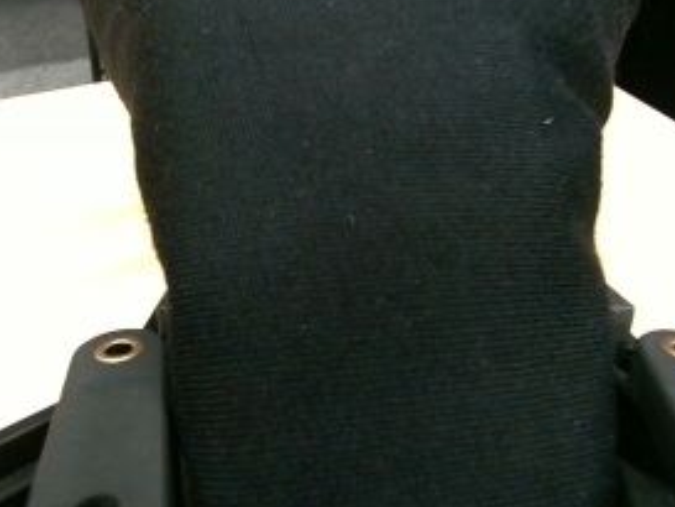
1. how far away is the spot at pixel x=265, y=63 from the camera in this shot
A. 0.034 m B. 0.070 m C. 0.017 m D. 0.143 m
B. 0.070 m
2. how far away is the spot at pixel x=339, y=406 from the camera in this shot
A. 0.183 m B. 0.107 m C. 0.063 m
C. 0.063 m
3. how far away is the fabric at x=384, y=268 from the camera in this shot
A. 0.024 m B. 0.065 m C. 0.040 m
B. 0.065 m
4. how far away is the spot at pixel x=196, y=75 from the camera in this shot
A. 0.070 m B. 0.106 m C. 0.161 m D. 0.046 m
A. 0.070 m
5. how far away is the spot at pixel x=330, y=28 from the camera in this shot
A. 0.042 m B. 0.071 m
B. 0.071 m
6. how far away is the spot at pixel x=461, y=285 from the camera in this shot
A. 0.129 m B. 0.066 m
B. 0.066 m
